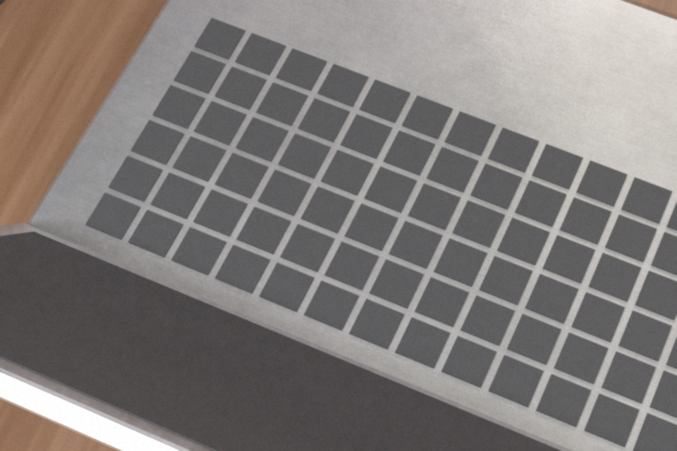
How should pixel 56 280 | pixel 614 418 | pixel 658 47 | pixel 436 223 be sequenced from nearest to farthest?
pixel 56 280 < pixel 614 418 < pixel 436 223 < pixel 658 47

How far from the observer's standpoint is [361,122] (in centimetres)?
65.8

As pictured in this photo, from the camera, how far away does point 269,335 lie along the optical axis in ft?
1.95

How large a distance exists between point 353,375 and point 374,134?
120 mm

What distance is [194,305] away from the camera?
0.60 metres

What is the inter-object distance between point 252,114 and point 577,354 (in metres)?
0.17

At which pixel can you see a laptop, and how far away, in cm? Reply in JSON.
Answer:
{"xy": [362, 234], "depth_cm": 63.2}

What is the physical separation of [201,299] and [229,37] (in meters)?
0.12

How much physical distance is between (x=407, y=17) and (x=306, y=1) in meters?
0.04

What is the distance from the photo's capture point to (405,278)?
62.3cm

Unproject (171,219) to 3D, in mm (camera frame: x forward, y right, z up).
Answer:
(635, -66, 2)

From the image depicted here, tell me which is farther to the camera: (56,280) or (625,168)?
(625,168)

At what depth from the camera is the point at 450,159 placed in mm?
650

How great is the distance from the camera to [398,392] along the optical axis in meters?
0.58

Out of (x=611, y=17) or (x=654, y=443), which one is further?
(x=611, y=17)

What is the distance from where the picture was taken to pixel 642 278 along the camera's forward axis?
24.60 inches

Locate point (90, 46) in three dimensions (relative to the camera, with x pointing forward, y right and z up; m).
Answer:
(0.692, -0.107, 0.077)

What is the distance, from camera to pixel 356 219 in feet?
2.09
